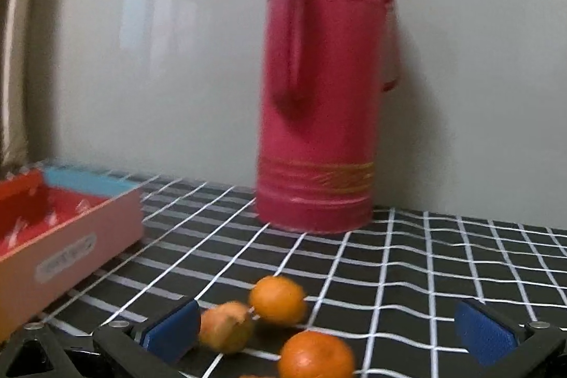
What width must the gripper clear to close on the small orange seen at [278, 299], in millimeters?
About 41 millimeters across.

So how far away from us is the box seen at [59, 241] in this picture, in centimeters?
25.2 centimeters or so.

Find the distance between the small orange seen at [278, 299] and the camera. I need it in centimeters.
Around 25.5 centimeters.

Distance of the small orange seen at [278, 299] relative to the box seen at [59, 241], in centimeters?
Close to 18.2 centimeters.

